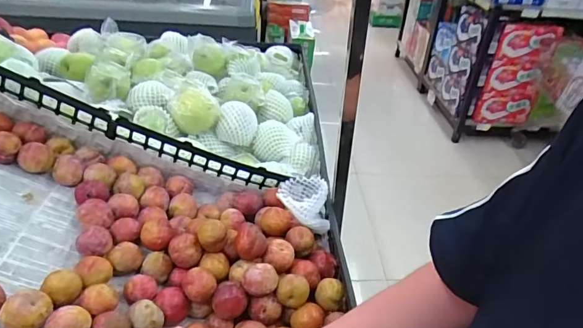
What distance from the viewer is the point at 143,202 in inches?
26.82

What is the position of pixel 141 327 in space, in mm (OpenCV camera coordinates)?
(-179, 195, 505)

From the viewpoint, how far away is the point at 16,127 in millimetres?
652

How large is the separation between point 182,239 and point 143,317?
0.12m

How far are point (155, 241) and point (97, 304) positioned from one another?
0.12 metres

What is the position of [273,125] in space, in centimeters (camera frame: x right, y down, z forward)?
(-3.6, -7.7, 89.4)

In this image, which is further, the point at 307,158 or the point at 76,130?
the point at 307,158

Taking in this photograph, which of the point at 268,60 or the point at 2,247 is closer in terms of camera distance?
the point at 2,247

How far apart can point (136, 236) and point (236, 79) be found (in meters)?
0.47

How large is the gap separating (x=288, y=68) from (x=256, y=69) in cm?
16.3

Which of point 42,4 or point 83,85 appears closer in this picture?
point 83,85

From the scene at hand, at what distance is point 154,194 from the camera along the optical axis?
2.240 ft

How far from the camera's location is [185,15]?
2.45 meters

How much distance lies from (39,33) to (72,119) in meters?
0.74

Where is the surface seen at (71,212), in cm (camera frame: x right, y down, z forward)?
(-31.2, 7.0, 61.9)

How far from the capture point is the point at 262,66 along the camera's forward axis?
1.16m

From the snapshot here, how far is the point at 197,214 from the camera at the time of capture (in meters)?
0.69

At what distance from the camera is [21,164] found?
25.07 inches

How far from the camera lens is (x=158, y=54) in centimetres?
107.6

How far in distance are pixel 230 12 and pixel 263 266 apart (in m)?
2.03

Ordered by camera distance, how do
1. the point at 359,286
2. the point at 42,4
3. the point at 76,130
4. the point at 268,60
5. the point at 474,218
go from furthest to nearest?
1. the point at 42,4
2. the point at 359,286
3. the point at 268,60
4. the point at 76,130
5. the point at 474,218

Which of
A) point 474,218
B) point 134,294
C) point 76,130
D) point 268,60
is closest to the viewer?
point 474,218

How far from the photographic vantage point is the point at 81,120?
685mm
